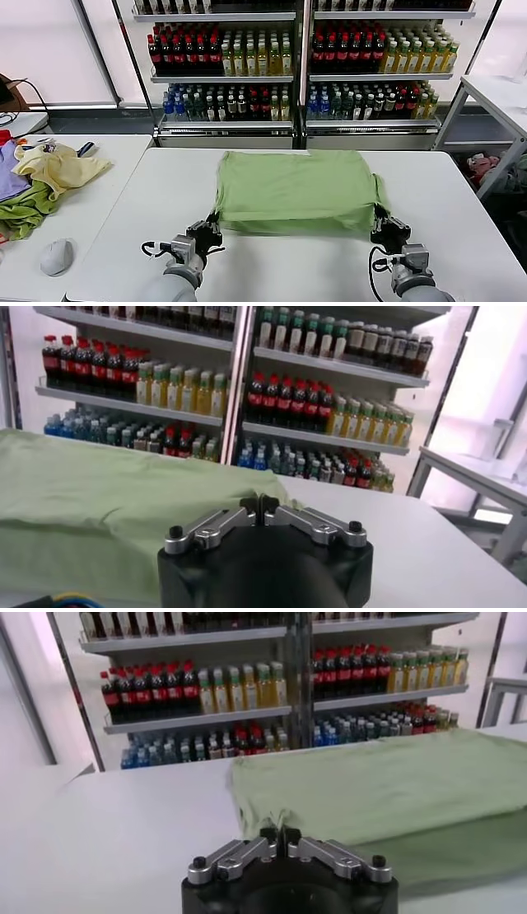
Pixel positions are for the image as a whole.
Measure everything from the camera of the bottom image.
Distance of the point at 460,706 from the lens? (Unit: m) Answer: It's roughly 1.80 m from the lens.
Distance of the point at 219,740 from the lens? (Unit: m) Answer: It's roughly 1.48 m from the lens.
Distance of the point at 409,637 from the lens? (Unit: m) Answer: It's roughly 1.67 m from the lens.
